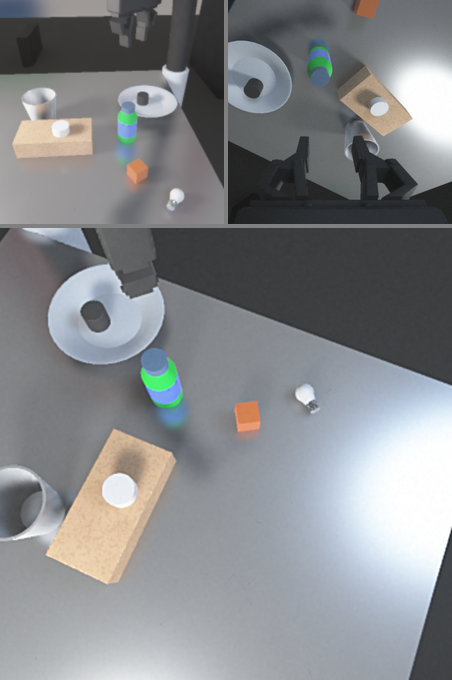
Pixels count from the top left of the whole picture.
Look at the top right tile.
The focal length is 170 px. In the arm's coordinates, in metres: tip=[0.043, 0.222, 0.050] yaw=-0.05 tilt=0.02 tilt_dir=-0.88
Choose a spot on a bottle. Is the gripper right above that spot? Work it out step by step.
Bottle: pixel (319, 66)
Where the gripper would land: (323, 73)
Gap right in the image ≈ -0.005 m
Gap up in the image ≈ 0.006 m
Image right, in the arm's axes = (cos(yaw), sin(yaw)) = (cos(-0.05), sin(-0.05)) = (0.999, -0.050)
Image up, in the arm's axes = (-sin(yaw), cos(yaw)) = (0.050, 0.999)
Move = gap right × image right + gap up × image up = -0.005 × (0.999, -0.050) + 0.006 × (0.050, 0.999) = (-0.005, 0.006) m
Target = tip + move = (0.043, 0.222) + (-0.005, 0.006) = (0.038, 0.228) m
Length of the move = √((-0.005)² + 0.006²) = 0.008 m
Lined up (within 0.02 m)? 0.008 < 0.02, so yes
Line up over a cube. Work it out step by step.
Cube: pixel (366, 7)
Where the gripper would land: (323, 73)
Gap right in the image ≈ 0.068 m
Gap up in the image ≈ 0.077 m
Image right, in the arm's axes = (cos(yaw), sin(yaw)) = (cos(-0.05), sin(-0.05)) = (0.999, -0.050)
Image up, in the arm's axes = (-sin(yaw), cos(yaw)) = (0.050, 0.999)
Move = gap right × image right + gap up × image up = 0.068 × (0.999, -0.050) + 0.077 × (0.050, 0.999) = (0.072, 0.074) m
Target = tip + move = (0.043, 0.222) + (0.072, 0.074) = (0.115, 0.296) m
Length of the move = √(0.072² + 0.074²) = 0.103 m
Lined up already (within 0.02 m)? 0.103 ≥ 0.02, so no
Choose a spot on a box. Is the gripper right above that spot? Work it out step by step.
Box: pixel (367, 91)
Where the gripper would land: (323, 73)
Gap right in the image ≈ 0.090 m
Gap up in the image ≈ -0.065 m
Image right, in the arm's axes = (cos(yaw), sin(yaw)) = (cos(-0.05), sin(-0.05)) = (0.999, -0.050)
Image up, in the arm's axes = (-sin(yaw), cos(yaw)) = (0.050, 0.999)
Move = gap right × image right + gap up × image up = 0.090 × (0.999, -0.050) + (-0.065) × (0.050, 0.999) = (0.087, -0.069) m
Target = tip + move = (0.043, 0.222) + (0.087, -0.069) = (0.130, 0.153) m
Length of the move = √(0.087² + (-0.069)²) = 0.111 m
Lined up (within 0.02 m)? 0.111 ≥ 0.02, so no
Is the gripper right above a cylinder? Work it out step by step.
Cylinder: pixel (253, 88)
Where the gripper would land: (323, 73)
Gap right in the image ≈ -0.138 m
Gap up in the image ≈ -0.057 m
Image right, in the arm's axes = (cos(yaw), sin(yaw)) = (cos(-0.05), sin(-0.05)) = (0.999, -0.050)
Image up, in the arm's axes = (-sin(yaw), cos(yaw)) = (0.050, 0.999)
Move = gap right × image right + gap up × image up = -0.138 × (0.999, -0.050) + (-0.057) × (0.050, 0.999) = (-0.141, -0.050) m
Target = tip + move = (0.043, 0.222) + (-0.141, -0.050) = (-0.098, 0.172) m
Length of the move = √((-0.141)² + (-0.050)²) = 0.150 m
Lined up (within 0.02 m)? 0.150 ≥ 0.02, so no
